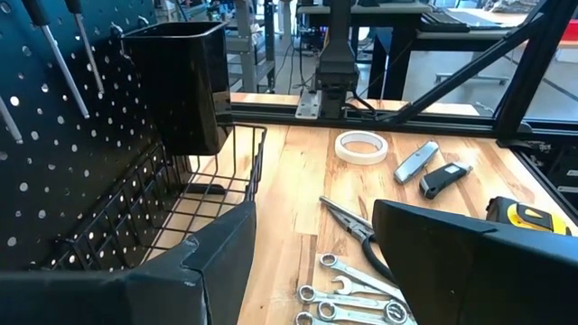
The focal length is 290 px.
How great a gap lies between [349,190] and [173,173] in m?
0.27

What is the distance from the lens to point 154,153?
0.35m

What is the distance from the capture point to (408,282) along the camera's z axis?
0.08m

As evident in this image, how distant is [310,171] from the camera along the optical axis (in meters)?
0.53

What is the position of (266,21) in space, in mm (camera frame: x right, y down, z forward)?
(-193, -1137, 2296)

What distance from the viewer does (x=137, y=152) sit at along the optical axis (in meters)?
0.31

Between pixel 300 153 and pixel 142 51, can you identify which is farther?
pixel 300 153

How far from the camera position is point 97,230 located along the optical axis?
0.26 m

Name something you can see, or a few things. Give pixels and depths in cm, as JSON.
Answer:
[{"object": "black cup", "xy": [176, 81], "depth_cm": 28.0}]

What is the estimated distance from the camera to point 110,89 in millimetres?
269

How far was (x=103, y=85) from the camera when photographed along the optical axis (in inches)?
10.22

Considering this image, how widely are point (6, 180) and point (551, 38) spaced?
2.387 ft

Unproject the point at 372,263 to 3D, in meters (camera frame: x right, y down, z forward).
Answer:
(0.101, 0.121, 0.362)

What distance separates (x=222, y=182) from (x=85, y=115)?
278mm

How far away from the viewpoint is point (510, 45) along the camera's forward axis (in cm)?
51.9

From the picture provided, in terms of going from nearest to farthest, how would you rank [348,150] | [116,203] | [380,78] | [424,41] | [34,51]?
[34,51] → [116,203] → [348,150] → [424,41] → [380,78]

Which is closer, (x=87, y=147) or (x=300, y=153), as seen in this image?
(x=87, y=147)

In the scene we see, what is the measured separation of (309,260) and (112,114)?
27.4 centimetres
